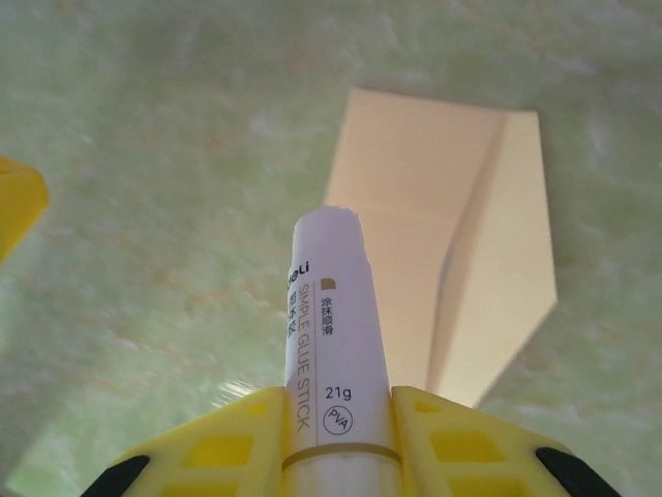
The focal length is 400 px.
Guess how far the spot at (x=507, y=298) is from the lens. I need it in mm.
About 262 mm.
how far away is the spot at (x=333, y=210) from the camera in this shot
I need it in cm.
About 12.8 cm.
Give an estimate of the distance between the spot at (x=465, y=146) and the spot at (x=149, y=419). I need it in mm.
About 335 mm.
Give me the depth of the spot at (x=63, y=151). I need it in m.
About 0.371 m.
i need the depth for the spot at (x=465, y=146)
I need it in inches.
About 10.6 in.
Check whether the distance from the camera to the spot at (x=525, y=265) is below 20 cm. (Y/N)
N.
